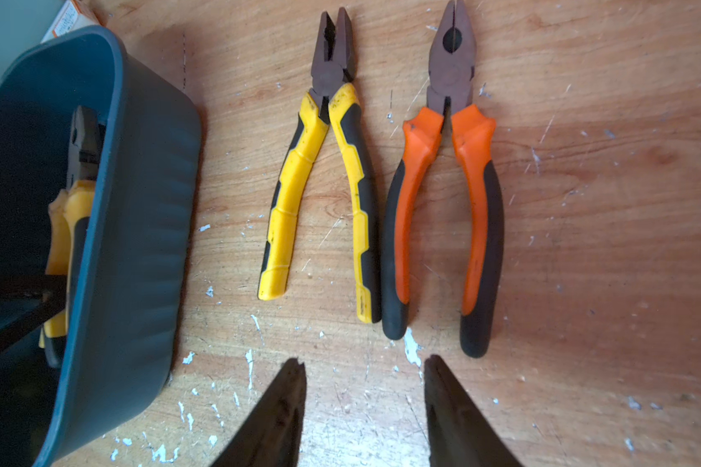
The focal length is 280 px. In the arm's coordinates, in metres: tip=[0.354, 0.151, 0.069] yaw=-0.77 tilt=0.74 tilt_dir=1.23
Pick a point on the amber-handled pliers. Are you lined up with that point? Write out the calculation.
Amber-handled pliers: pixel (453, 50)
Spot straight below the gripper: (397, 342)
Error right in the image: about 0.033 m
Error up in the image: about 0.139 m
Image right, in the arm's axes = (cos(yaw), sin(yaw)) = (cos(-0.77), sin(-0.77)) = (0.718, -0.696)
Image up, in the arm's axes = (-sin(yaw), cos(yaw)) = (0.696, 0.718)
Move = error right * image right + error up * image up = 0.033 * (0.718, -0.696) + 0.139 * (0.696, 0.718) = (0.120, 0.077) m
New position = tip + move = (0.354, 0.151) + (0.120, 0.077) = (0.474, 0.228) m
Length of the move = sqrt(0.120^2 + 0.077^2) = 0.143 m
Lined up (within 0.02 m)? 0.143 >= 0.02, so no
